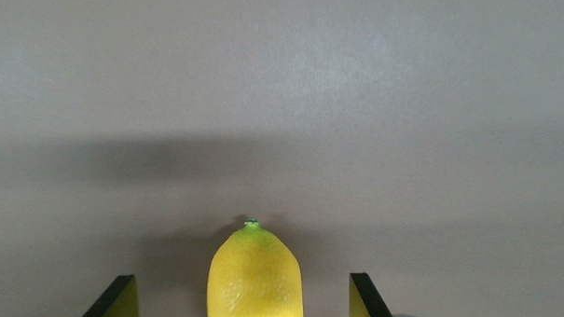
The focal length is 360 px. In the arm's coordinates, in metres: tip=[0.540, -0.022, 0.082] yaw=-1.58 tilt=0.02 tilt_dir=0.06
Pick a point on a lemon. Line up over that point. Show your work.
Lemon: pixel (254, 279)
Spot straight below the gripper: (249, 236)
Offset right in the image ≈ 0.003 m
Offset up in the image ≈ -0.018 m
Image right, in the arm's axes = (cos(yaw), sin(yaw)) = (cos(-1.58), sin(-1.58)) = (-0.009, -1.000)
Image up, in the arm's axes = (-sin(yaw), cos(yaw)) = (1.000, -0.009)
Move = offset right · image right + offset up · image up = 0.003 · (-0.009, -1.000) + (-0.018) · (1.000, -0.009) = (-0.018, -0.003) m
Target = tip + move = (0.540, -0.022) + (-0.018, -0.003) = (0.522, -0.025) m
Length of the move = √((-0.018)² + (-0.003)²) = 0.018 m
Lined up before the move (within 0.02 m)? 0.018 < 0.02, so yes
